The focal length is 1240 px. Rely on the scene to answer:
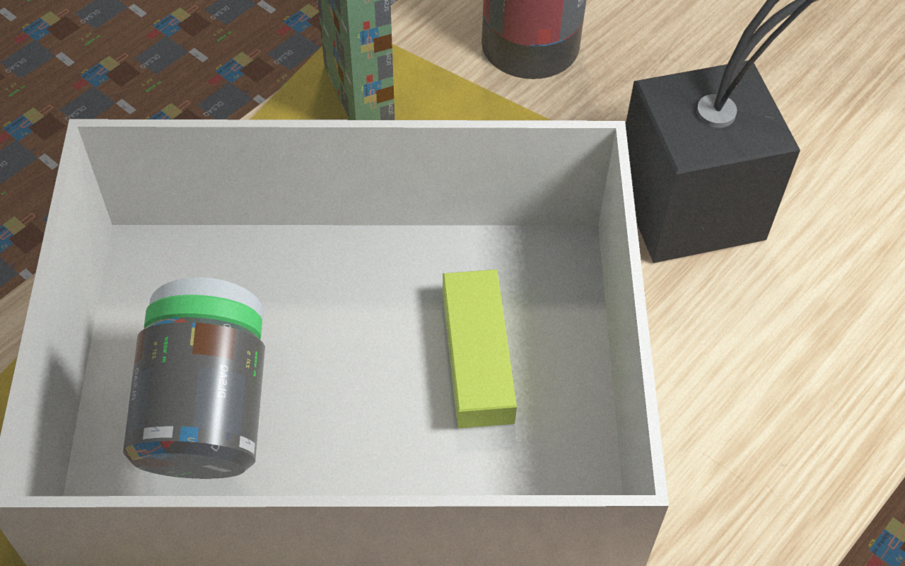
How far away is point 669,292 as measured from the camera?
3.161ft

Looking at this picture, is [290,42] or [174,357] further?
[290,42]

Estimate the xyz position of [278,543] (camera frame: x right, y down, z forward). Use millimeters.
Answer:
(-108, 161, 774)

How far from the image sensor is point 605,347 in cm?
93.0

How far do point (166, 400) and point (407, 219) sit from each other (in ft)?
1.00

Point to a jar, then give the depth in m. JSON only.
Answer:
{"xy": [196, 388], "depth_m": 0.742}

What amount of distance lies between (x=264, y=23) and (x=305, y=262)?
150.4cm

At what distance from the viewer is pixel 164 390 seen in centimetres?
74.2

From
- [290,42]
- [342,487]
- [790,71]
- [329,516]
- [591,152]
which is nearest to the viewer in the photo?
[329,516]

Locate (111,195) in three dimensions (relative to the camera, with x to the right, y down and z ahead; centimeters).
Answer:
(-26.2, -6.7, 95.7)

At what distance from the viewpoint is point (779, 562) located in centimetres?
84.2

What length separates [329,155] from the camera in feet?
3.02

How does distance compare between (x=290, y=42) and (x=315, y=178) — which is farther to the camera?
(x=290, y=42)

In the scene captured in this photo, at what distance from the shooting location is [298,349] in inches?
36.42

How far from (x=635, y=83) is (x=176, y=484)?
1.454 feet

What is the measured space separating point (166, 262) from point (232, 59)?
4.672 ft

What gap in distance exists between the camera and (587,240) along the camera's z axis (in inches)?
38.79

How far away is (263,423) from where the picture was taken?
890 mm
